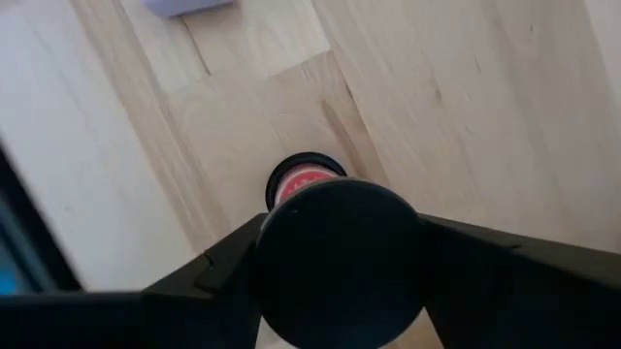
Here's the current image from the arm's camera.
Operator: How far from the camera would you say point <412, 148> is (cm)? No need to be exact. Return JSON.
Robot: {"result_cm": 18}
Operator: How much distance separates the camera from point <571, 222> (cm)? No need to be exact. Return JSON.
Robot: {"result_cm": 19}
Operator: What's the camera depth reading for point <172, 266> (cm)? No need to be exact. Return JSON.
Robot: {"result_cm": 19}
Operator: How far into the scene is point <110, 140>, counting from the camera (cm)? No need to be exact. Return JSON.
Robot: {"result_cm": 18}
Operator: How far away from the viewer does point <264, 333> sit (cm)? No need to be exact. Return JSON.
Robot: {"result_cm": 19}
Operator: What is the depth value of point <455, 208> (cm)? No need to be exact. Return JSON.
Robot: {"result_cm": 19}
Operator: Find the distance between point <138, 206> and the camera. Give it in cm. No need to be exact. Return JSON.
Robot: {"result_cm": 18}
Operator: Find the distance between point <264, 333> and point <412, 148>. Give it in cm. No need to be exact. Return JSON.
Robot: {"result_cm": 14}
